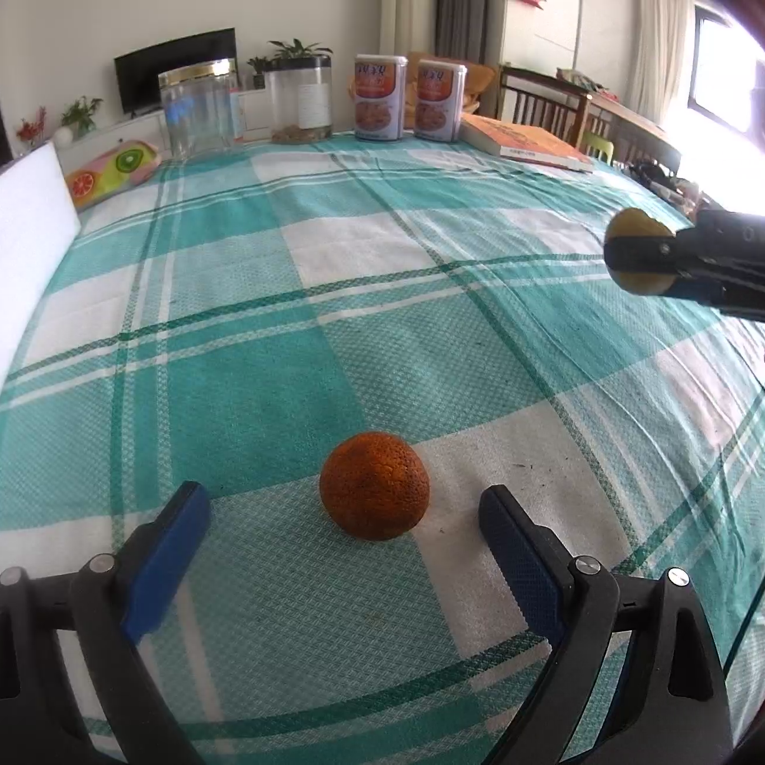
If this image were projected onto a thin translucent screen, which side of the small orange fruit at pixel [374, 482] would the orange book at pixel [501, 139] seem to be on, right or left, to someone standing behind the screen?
left
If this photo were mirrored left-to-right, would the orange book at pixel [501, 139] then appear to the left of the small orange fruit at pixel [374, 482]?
yes
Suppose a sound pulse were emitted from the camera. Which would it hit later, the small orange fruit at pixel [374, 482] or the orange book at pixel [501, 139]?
the orange book
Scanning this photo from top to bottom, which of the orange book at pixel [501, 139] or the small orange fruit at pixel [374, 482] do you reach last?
the small orange fruit
